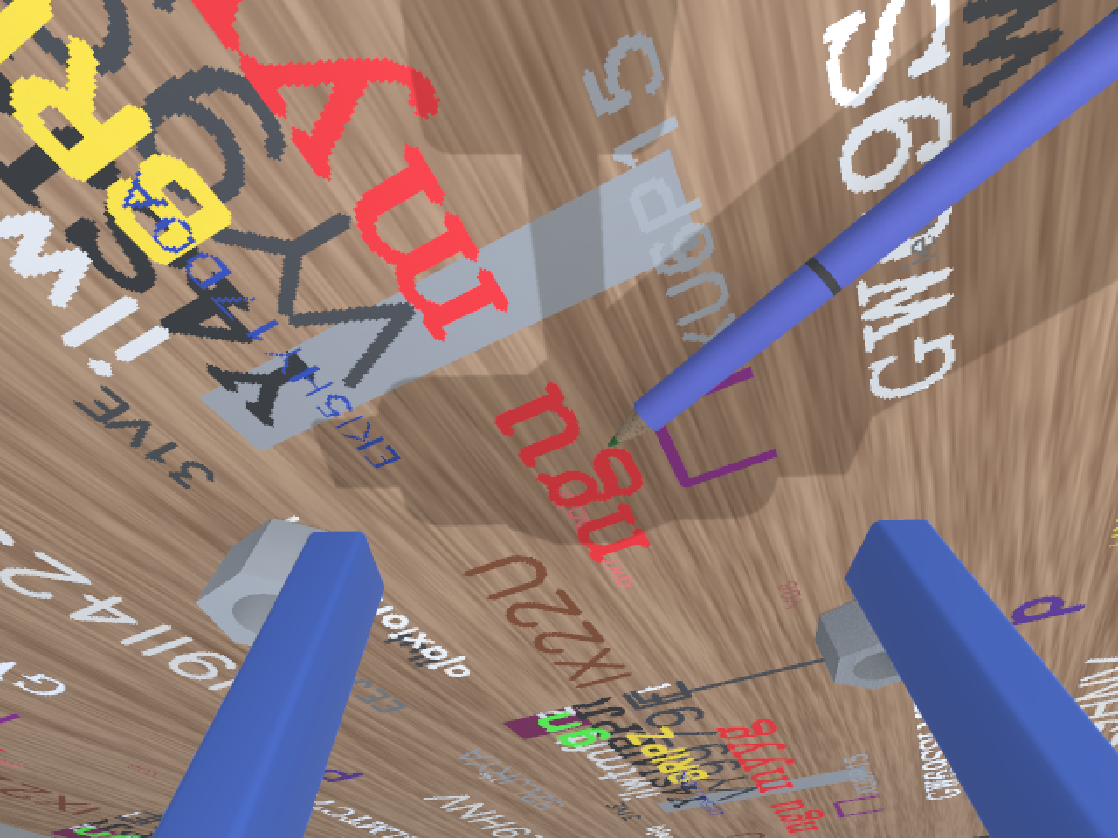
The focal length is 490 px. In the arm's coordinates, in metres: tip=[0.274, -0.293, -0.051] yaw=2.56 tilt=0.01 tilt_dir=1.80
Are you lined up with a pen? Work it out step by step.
Pen: pixel (891, 222)
Where the gripper would land: (598, 430)
Gap right in the picture ≈ 0.054 m
Gap up in the picture ≈ 0.055 m
Picture right, in the arm's axes = (cos(yaw), sin(yaw)) = (cos(2.56), sin(2.56)) = (-0.836, 0.549)
Picture up, in the arm's axes = (-sin(yaw), cos(yaw)) = (-0.549, -0.836)
Move = gap right · picture right + gap up · picture up = 0.054 · (-0.836, 0.549) + 0.055 · (-0.549, -0.836) = (-0.075, -0.016) m
New position = tip + move = (0.274, -0.293) + (-0.075, -0.016) = (0.199, -0.309) m
Length of the move = √((-0.075)² + (-0.016)²) = 0.077 m
Lined up (within 0.02 m)? 0.077 ≥ 0.02, so no
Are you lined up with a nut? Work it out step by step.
Nut: pixel (252, 575)
Where the gripper would land: (598, 430)
Gap right in the picture ≈ -0.096 m
Gap up in the picture ≈ -0.030 m
Picture right, in the arm's axes = (cos(yaw), sin(yaw)) = (cos(2.56), sin(2.56)) = (-0.836, 0.549)
Picture up, in the arm's axes = (-sin(yaw), cos(yaw)) = (-0.549, -0.836)
Move = gap right · picture right + gap up · picture up = -0.096 · (-0.836, 0.549) + (-0.030) · (-0.549, -0.836) = (0.097, -0.028) m
New position = tip + move = (0.274, -0.293) + (0.097, -0.028) = (0.371, -0.321) m
Length of the move = √(0.097² + (-0.028)²) = 0.101 m
Lined up (within 0.02 m)? 0.101 ≥ 0.02, so no
